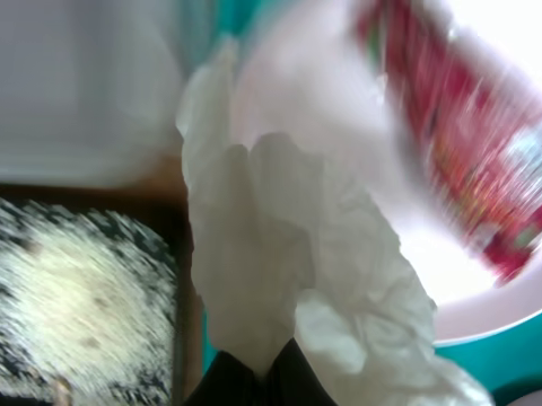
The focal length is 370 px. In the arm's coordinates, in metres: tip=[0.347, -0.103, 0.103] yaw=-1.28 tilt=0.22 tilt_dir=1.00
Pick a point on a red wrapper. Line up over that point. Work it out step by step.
Red wrapper: at (488, 124)
Going straight down, the gripper lands at: (288, 212)
Offset right in the picture ≈ 0.087 m
Offset up in the picture ≈ 0.048 m
Picture right, in the arm's axes = (cos(yaw), sin(yaw)) = (cos(-1.28), sin(-1.28)) = (0.287, -0.958)
Picture up, in the arm's axes = (-sin(yaw), cos(yaw)) = (0.958, 0.287)
Move = offset right × picture right + offset up × picture up = 0.087 × (0.287, -0.958) + 0.048 × (0.958, 0.287) = (0.071, -0.070) m
Goal = tip + move = (0.347, -0.103) + (0.071, -0.070) = (0.418, -0.173) m
Distance to move = √(0.071² + (-0.070)²) = 0.100 m
Already lined up (within 0.02 m)? 0.100 ≥ 0.02, so no
